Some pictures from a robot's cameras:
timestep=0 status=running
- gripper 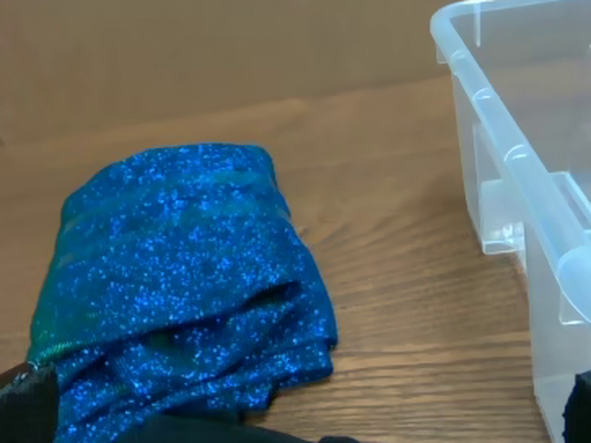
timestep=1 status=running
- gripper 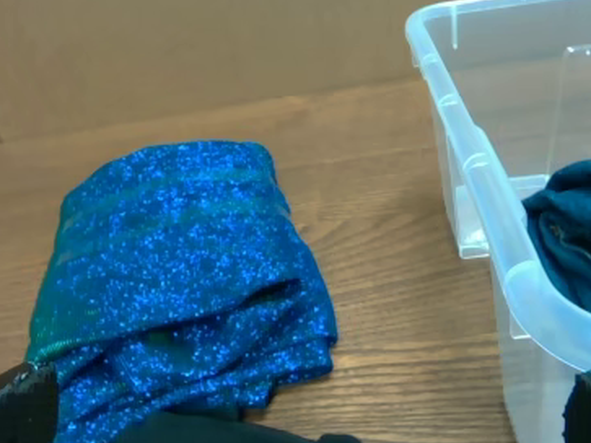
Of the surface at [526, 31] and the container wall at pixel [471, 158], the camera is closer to the container wall at pixel [471, 158].
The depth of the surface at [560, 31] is 0.317 metres.
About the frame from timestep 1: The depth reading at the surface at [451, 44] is 0.326 metres.
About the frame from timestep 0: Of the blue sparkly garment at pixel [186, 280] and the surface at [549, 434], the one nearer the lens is the surface at [549, 434].
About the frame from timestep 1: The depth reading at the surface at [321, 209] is 0.405 metres.
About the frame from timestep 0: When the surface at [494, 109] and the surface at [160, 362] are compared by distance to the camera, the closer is the surface at [494, 109].
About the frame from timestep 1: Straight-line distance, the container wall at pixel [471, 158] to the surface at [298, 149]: 0.319 metres.
